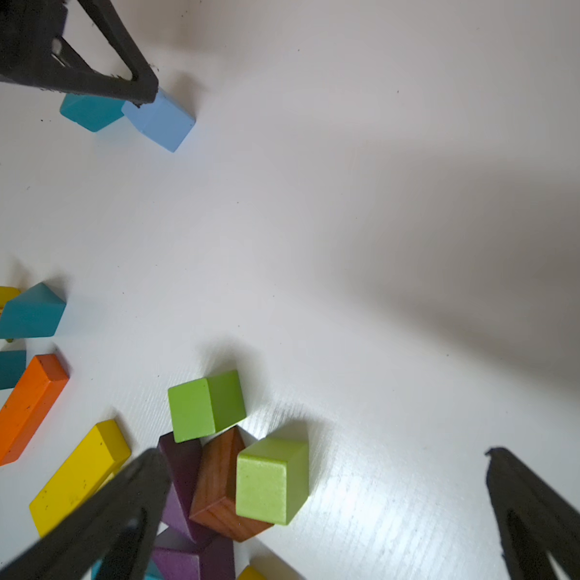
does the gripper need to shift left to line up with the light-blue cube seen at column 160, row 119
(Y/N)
Y
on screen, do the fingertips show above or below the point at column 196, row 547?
above
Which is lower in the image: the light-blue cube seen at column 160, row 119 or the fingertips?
the fingertips
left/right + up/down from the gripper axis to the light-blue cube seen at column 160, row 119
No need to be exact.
left 112 mm / up 84 mm
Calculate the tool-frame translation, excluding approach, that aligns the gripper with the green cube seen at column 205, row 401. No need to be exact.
left 63 mm / down 48 mm
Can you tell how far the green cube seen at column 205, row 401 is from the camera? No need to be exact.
183 mm
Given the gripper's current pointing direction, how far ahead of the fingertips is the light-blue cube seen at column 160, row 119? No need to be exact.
191 mm
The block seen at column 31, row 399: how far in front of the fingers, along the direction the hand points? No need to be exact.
124 mm
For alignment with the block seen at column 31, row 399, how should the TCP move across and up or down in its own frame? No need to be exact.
left 223 mm / down 98 mm
